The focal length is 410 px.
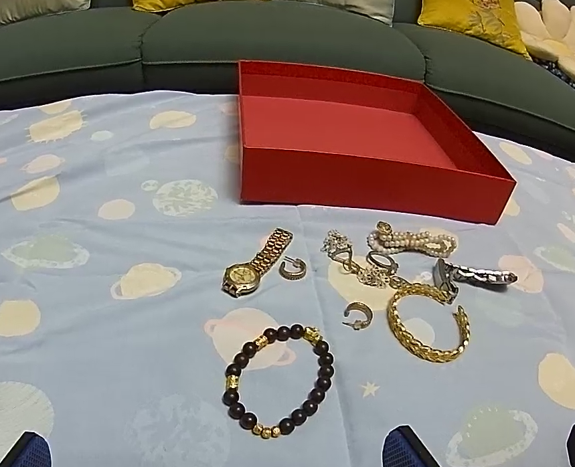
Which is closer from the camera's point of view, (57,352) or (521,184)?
(57,352)

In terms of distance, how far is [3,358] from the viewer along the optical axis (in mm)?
191

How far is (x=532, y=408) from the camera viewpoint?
0.213 m

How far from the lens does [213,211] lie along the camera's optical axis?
0.317 m

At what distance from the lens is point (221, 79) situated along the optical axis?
37.74 inches

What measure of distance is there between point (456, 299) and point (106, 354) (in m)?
0.232

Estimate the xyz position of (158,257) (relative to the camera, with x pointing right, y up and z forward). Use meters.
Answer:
(-0.086, -0.015, 0.271)

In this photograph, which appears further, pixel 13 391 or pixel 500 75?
pixel 500 75

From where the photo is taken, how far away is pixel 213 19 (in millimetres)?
981

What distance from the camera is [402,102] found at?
0.526 meters

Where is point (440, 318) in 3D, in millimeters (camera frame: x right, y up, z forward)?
(104, -52, 260)

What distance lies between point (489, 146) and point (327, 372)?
441 millimetres

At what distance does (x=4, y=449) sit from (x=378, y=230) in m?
0.286

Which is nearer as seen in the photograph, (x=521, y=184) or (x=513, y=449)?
(x=513, y=449)

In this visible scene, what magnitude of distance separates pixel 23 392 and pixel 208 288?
0.423 ft

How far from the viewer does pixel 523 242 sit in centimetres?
34.9

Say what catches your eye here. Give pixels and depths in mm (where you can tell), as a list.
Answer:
- gold bangle [427, 324]
- pearl bracelet [412, 239]
- dark bead bracelet [280, 381]
- empty red tray [359, 186]: 325 mm
- light blue planet-print cloth [17, 340]: 202 mm
- silver watch band [476, 276]

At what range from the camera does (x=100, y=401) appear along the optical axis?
18.4 cm
